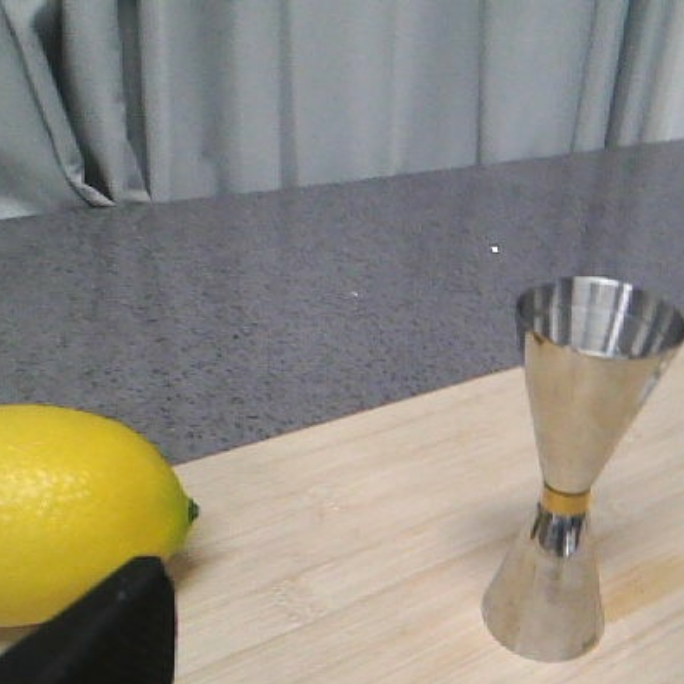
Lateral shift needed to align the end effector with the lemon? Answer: left 11.6 centimeters
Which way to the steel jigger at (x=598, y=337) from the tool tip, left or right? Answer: right
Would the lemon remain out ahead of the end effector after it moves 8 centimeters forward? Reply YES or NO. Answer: YES
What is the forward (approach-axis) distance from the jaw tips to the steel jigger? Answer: 13.5 centimeters
